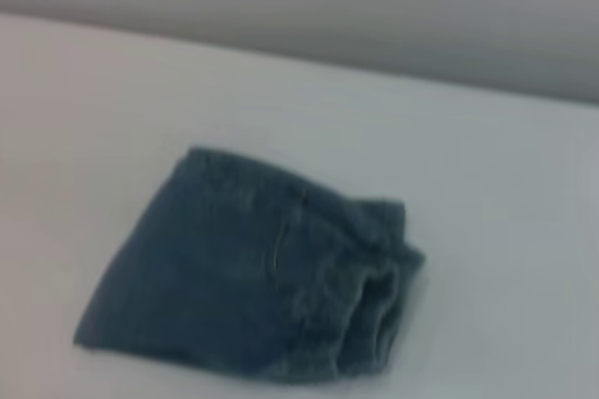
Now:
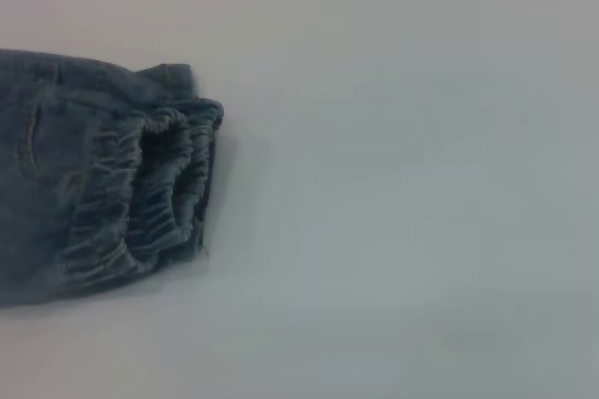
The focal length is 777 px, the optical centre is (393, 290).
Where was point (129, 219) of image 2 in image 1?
[342, 345]
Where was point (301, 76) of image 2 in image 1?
[490, 229]
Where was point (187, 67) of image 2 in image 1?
[402, 207]
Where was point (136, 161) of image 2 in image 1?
[356, 301]
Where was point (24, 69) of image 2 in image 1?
[281, 186]
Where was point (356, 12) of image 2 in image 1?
[547, 178]
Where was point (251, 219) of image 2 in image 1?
[427, 350]
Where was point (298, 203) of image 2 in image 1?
[466, 346]
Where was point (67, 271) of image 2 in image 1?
[289, 370]
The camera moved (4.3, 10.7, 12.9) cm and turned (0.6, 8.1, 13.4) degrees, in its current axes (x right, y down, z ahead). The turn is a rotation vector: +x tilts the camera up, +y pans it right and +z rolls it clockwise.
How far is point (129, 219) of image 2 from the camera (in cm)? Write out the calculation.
In image 1: (342, 345)
Lens distortion: small
With the camera's turn undone = (342, 345) rotated by (-0.6, -8.1, -13.4) degrees = (246, 378)
Parallax in y = 378 - 219 = 159 px
Pixels from centre = 378 - 290 = 88 px
Depth = (focal length × move down - pixels from centre × move ahead) / parallax = (777 × 10.7 - 88 × 12.9) / 159 = (8313.9 - 1135.2) / 159 = 7178.7 / 159 = 45.1 cm
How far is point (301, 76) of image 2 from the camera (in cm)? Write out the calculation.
In image 1: (490, 229)
Lens distortion: small
With the camera's turn undone = (490, 229) rotated by (-0.6, -8.1, -13.4) degrees = (365, 230)
Parallax in y = 230 - 76 = 154 px
Pixels from centre = 230 - 290 = -60 px
Depth = (focal length × move down - pixels from centre × move ahead) / parallax = (777 × 10.7 - (-60) × 12.9) / 154 = (8313.9 - (-774)) / 154 = 9087.9 / 154 = 59.0 cm
